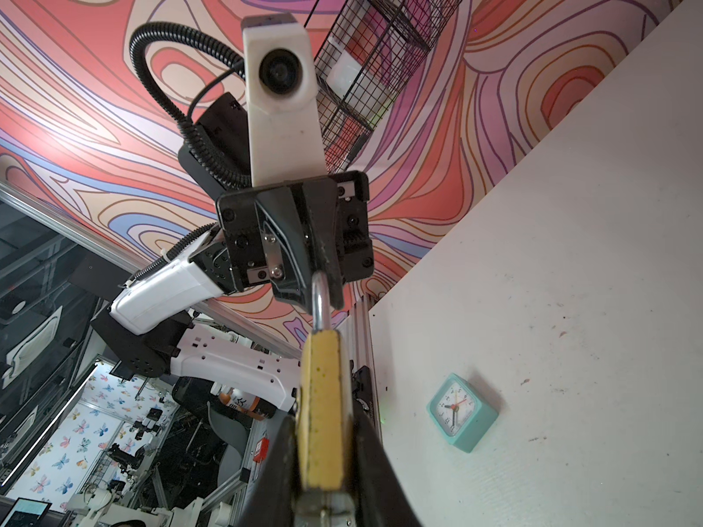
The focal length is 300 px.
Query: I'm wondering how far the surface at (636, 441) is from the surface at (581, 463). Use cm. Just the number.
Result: 4.5
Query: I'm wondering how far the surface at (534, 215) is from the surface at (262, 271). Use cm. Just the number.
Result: 43.4
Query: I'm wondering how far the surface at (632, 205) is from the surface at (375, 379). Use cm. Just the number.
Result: 43.3
